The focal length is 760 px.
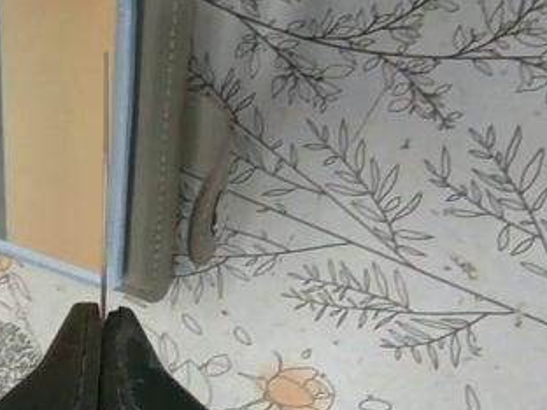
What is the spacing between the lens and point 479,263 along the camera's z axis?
7.42 inches

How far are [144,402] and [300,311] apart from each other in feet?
0.39

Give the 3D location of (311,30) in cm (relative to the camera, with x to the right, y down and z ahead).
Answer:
(0.8, -4.0, 18.0)

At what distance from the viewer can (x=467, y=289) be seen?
19.2 centimetres

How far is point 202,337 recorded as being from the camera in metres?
0.22

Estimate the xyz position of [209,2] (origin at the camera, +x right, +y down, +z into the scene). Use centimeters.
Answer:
(-1.6, -4.9, 18.4)

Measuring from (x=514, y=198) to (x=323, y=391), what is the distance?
7.4cm

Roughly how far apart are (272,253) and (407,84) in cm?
5.5

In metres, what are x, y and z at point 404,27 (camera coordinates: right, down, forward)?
(0.027, -0.038, 0.174)

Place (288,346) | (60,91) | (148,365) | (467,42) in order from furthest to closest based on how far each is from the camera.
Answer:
(288,346)
(60,91)
(467,42)
(148,365)

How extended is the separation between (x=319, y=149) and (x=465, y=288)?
0.05 m

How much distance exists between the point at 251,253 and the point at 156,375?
10.4 cm

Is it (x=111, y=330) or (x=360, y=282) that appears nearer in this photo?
(x=111, y=330)

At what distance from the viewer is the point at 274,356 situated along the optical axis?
21.6 centimetres

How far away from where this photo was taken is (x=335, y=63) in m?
0.18

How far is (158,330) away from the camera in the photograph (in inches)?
8.92

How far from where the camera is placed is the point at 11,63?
19.4cm

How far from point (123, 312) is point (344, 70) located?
0.08m

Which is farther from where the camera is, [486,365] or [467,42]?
[486,365]

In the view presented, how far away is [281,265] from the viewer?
20.5 centimetres

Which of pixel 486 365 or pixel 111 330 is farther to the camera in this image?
pixel 486 365

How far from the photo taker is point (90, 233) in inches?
8.13

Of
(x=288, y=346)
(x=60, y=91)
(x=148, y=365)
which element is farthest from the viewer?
(x=288, y=346)
